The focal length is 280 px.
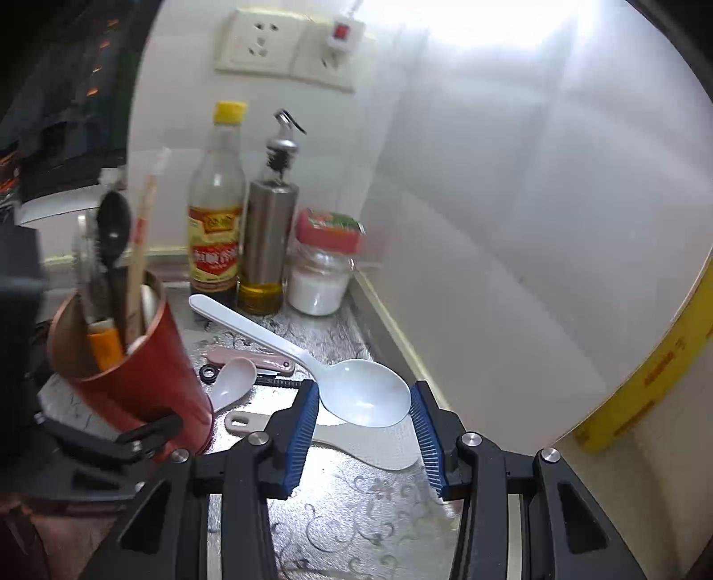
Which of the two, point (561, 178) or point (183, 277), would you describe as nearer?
point (561, 178)

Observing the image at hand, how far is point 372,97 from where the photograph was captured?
271 mm

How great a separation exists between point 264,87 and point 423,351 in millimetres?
357

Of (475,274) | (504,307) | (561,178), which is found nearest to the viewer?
(561,178)

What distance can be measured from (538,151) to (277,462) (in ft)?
0.808

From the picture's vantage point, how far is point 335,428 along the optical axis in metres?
0.260

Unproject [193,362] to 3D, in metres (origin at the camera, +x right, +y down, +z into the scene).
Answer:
(-0.187, 0.055, 0.262)

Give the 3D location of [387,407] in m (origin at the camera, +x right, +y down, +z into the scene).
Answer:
(0.013, 0.045, 0.127)

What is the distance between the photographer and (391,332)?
0.329m

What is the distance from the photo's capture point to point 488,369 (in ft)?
0.709

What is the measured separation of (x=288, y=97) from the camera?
9.45 inches

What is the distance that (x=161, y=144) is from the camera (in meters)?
0.215

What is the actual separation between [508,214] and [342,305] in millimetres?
275

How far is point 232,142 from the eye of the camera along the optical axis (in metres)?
0.216

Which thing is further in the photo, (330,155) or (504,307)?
(330,155)

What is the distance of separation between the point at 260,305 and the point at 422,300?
0.205 meters

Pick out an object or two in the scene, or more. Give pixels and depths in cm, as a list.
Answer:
- steel oil dispenser (269, 241): 29.8 cm
- white spoon (366, 396): 13.0 cm
- yellow-capped bottle (216, 214): 24.1 cm
- counter (348, 504): 20.9 cm
- beige rice paddle (369, 444): 26.0 cm
- small spoon (232, 383): 25.1 cm

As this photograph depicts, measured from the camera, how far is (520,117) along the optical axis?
0.154 meters
